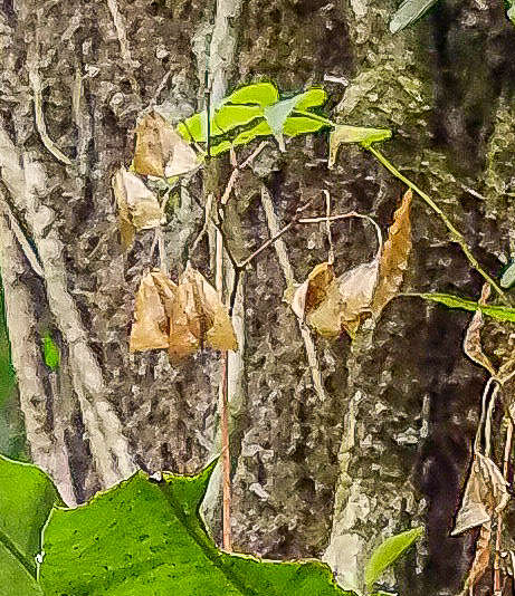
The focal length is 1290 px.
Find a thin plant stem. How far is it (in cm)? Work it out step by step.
Pixel: (225, 460)
Edge pixels: (225, 353), (227, 551)
Span in pixels = √((227 − 225)² + (551 − 353)²) = 198 px
Real span ≈ 12.2 cm
Distance from the camera = focal length × real span ÷ span in pixels = 1290 × 12.2 ÷ 198 = 79.5 cm
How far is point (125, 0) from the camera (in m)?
0.921
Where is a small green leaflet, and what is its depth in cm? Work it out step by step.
Pixel: (288, 107)
Edge pixels: (269, 125), (323, 89)
Span in pixels = √((323 − 269)² + (125 − 89)²) = 65 px
Real span ≈ 3.5 cm
Distance from the camera = focal length × real span ÷ span in pixels = 1290 × 3.5 ÷ 65 = 69.5 cm
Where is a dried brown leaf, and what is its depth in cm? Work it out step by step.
Pixel: (393, 257)
Edge pixels: (378, 316), (410, 190)
Span in pixels = √((410 − 378)² + (316 − 190)²) = 130 px
Real span ≈ 7.8 cm
Distance from the camera = focal length × real span ÷ span in pixels = 1290 × 7.8 ÷ 130 = 77.4 cm
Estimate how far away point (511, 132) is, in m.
0.825
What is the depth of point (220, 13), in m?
0.884
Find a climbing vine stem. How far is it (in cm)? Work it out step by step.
Pixel: (444, 219)
Edge pixels: (371, 145), (509, 303)
Span in pixels = √((509 − 371)² + (303 − 145)²) = 210 px
Real span ≈ 13.4 cm
Distance from the camera = focal length × real span ÷ span in pixels = 1290 × 13.4 ÷ 210 = 82.3 cm
